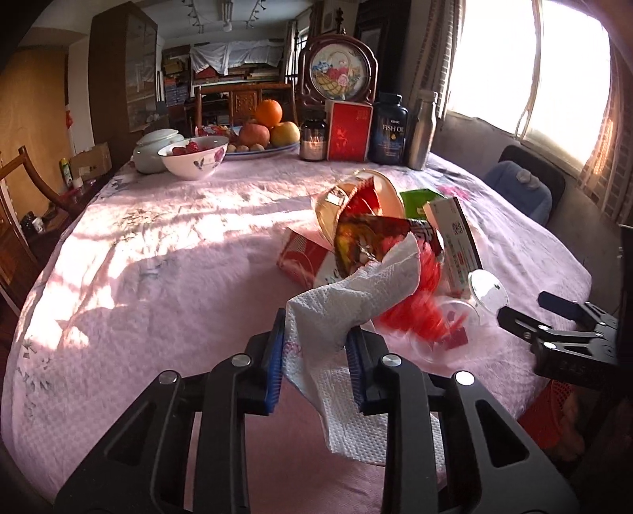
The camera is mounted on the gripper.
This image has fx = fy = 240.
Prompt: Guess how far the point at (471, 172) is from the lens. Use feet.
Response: about 4.0 ft

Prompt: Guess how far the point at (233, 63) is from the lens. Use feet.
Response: about 11.6 ft

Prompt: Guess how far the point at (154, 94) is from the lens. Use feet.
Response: about 7.3 ft

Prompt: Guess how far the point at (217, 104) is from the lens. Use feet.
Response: about 9.9 ft

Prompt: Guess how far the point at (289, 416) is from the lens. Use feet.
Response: about 0.4 ft

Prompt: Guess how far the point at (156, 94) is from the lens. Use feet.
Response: about 7.4 ft

